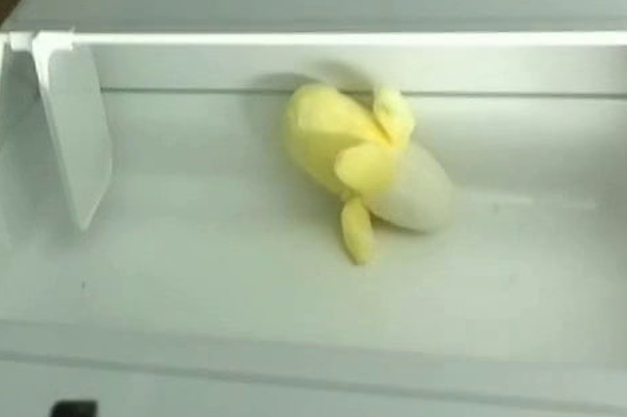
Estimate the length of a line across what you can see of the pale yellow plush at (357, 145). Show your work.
Actual size ≈ 10.9 cm
Endpoints: (321, 83), (404, 227)
Size in pixels = √((404 − 321)² + (227 − 83)²) = 166 px
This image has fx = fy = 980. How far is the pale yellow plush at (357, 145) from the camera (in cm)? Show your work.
Distance from the camera = focal length × actual size ÷ size in pixels = 980 × 10.9 ÷ 166 = 64.3 cm
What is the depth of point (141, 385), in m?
0.35
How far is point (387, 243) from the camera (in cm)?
65.3
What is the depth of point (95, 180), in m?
0.68
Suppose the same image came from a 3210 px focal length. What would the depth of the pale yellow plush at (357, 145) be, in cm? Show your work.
Distance from the camera = focal length × actual size ÷ size in pixels = 3210 × 10.9 ÷ 166 = 210.8 cm
